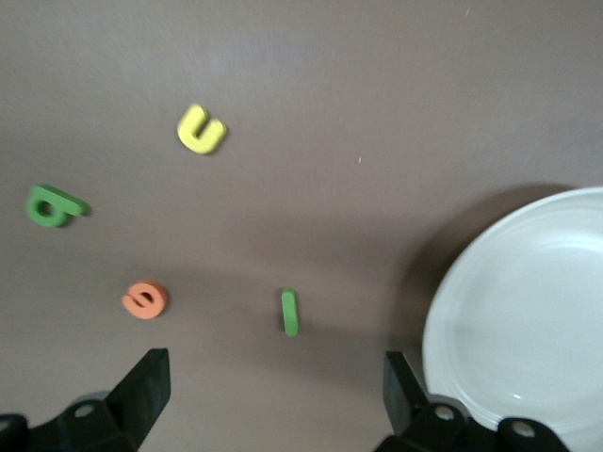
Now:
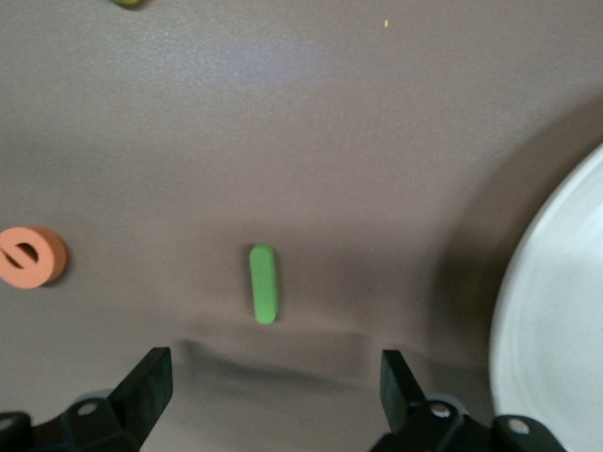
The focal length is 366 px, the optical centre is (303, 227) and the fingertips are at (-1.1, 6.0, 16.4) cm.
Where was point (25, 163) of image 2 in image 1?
[143, 243]
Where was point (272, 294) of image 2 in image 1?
[295, 318]
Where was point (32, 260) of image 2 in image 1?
[149, 302]
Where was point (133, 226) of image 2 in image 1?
[209, 279]
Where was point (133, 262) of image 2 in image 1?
[209, 301]
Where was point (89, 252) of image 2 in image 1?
[182, 296]
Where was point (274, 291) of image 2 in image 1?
[296, 316]
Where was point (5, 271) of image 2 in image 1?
[133, 309]
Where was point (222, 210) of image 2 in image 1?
[264, 268]
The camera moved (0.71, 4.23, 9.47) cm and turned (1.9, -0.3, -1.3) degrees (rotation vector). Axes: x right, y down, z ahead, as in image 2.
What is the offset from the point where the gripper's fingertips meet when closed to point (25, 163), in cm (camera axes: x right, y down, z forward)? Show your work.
Same point in image 1: (143, 243)
Lens distortion: small
Without the rotation = (143, 243) rotated by (-1.9, 0.3, 1.3) degrees = (145, 252)
Disparity in x = 145 - 25 = 120 px
Pixels from centre = 145 - 303 = -158 px
Depth = (focal length * move right - pixels from centre * move ahead) / disparity = (366 * 0.71 - (-158) * 9.47) / 120 = (259.86 - (-1496.26)) / 120 = 1756.12 / 120 = 14.6 cm
Right of the camera = (x - centre x) * depth / focal length = (25 - 303) * 14.6 / 366 = -11.1 cm
Down from the camera = (y - centre y) * depth / focal length = (163 - 227) * 14.6 / 366 = -2.6 cm
From the fingertips = (right, down, depth) - fingertips = (-11.1, -2.6, 14.6) - (-1.1, 6.0, 16.4) = (-10.0, -8.6, -1.8) cm
Between the fingers? no
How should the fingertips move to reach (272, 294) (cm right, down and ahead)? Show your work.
Same point in image 1: (295, 318)
Lens distortion: small
Without the rotation = (295, 318) rotated by (-1.9, 0.3, 1.3) degrees = (295, 331)
Disparity in y = 331 - 294 = 37 px
Pixels from centre = 331 - 227 = 104 px
Depth = (focal length * move down - pixels from centre * move ahead) / disparity = (366 * 4.23 - 104 * 9.47) / 37 = (1548.18 - 984.88) / 37 = 563.3 / 37 = 15.2 cm
Right of the camera = (x - centre x) * depth / focal length = (272 - 303) * 15.2 / 366 = -1.3 cm
Down from the camera = (y - centre y) * depth / focal length = (294 - 227) * 15.2 / 366 = 2.8 cm
From the fingertips = (right, down, depth) - fingertips = (-1.3, 2.8, 15.2) - (-1.1, 6.0, 16.4) = (-0.2, -3.2, -1.2) cm
Between the fingers? no
